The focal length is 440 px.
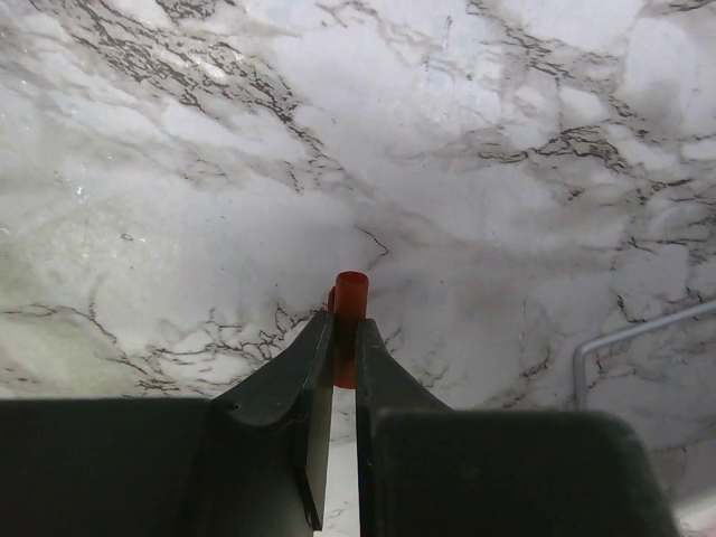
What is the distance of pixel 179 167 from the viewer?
0.146 metres

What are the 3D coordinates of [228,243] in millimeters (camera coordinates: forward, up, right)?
(158, 11, -48)

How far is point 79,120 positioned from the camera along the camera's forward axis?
0.135 m

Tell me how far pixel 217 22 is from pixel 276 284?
89 mm

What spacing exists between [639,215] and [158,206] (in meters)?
0.198

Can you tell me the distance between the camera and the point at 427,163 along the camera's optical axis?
0.538 feet

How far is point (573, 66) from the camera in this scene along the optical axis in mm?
163

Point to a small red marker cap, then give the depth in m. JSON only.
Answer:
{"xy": [351, 293], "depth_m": 0.141}

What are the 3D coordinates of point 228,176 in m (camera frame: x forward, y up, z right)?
(0.150, 0.034, -0.045)

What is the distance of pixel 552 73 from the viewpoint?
6.39 inches

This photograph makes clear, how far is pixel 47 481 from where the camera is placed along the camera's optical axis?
3.0 centimetres

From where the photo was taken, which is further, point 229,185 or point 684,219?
point 684,219

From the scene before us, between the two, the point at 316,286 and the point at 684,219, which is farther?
the point at 684,219

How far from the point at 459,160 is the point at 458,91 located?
0.081 ft

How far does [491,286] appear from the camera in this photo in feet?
0.620

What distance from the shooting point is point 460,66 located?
6.08 inches

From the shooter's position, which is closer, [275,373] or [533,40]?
[275,373]

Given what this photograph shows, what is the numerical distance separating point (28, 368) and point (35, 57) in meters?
0.106
